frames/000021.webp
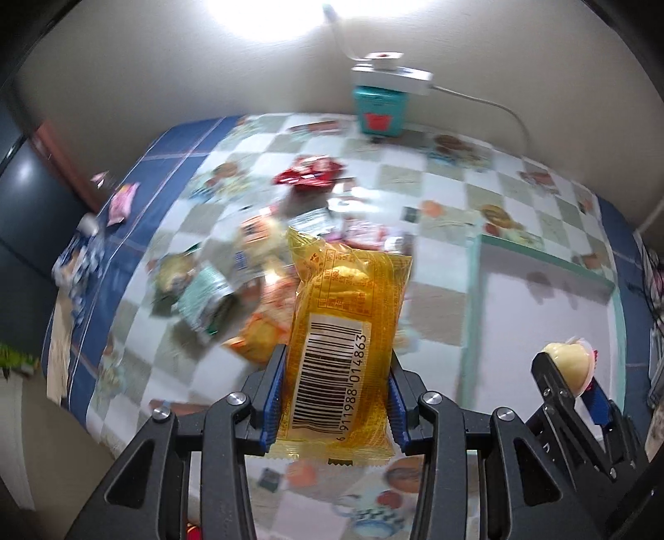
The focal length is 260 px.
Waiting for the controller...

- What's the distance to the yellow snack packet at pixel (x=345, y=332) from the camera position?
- Approximately 0.089 meters
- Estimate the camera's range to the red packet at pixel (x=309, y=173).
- Approximately 0.295 meters
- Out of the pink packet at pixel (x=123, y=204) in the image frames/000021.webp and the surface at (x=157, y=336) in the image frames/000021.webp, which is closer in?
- The surface at (x=157, y=336) in the image frames/000021.webp
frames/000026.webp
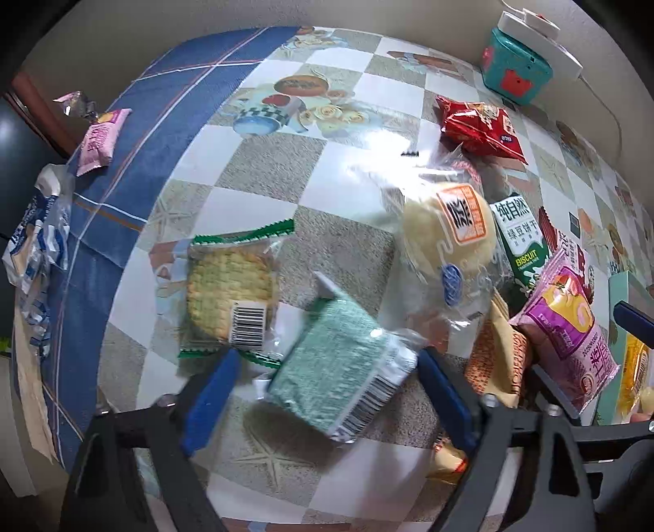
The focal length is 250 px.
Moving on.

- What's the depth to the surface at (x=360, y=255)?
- Approximately 0.146 meters
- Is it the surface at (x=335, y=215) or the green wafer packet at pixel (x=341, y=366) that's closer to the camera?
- The green wafer packet at pixel (x=341, y=366)
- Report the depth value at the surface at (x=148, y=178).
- Approximately 0.163 meters
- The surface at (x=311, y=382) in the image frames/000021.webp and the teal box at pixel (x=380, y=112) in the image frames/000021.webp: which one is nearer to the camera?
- The surface at (x=311, y=382) in the image frames/000021.webp
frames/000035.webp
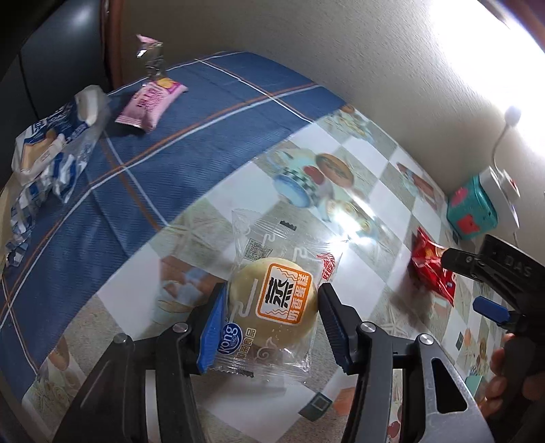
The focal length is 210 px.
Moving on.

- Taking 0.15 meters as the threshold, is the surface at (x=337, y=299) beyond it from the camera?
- No
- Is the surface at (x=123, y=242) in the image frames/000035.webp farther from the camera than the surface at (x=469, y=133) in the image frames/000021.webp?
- No
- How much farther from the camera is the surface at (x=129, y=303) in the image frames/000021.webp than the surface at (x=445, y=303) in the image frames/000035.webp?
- 0.088 meters
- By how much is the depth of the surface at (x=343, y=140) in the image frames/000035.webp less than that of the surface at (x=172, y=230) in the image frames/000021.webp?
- 0.073 meters
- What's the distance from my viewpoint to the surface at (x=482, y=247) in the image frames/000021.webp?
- Approximately 0.256 meters
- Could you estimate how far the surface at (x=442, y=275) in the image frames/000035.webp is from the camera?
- Approximately 0.159 meters
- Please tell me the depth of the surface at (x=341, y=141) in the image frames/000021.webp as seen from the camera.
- Approximately 0.379 meters
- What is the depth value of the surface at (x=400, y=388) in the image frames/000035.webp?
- Approximately 0.138 meters
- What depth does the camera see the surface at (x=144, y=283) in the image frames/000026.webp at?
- Approximately 0.142 meters
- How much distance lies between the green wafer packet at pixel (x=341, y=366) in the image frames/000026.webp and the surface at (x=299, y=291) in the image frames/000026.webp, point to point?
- Approximately 0.052 meters
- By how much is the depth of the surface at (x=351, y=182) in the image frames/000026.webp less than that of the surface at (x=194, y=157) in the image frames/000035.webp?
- 0.026 meters
